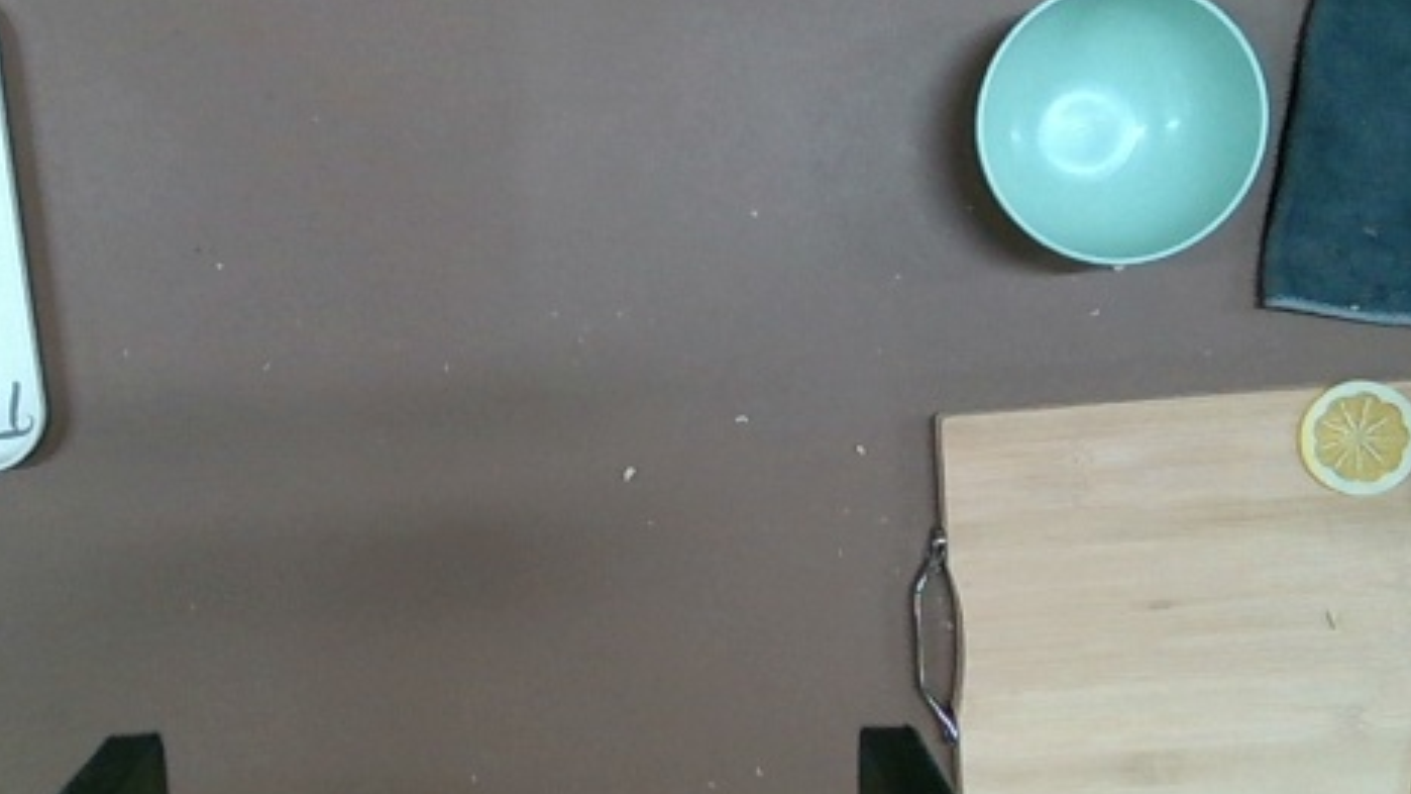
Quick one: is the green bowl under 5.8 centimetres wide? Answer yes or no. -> No.
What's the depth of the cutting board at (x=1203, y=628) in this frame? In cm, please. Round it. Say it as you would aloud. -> Sixty centimetres.
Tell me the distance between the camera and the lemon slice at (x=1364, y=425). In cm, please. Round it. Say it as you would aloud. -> Fifty-nine centimetres.
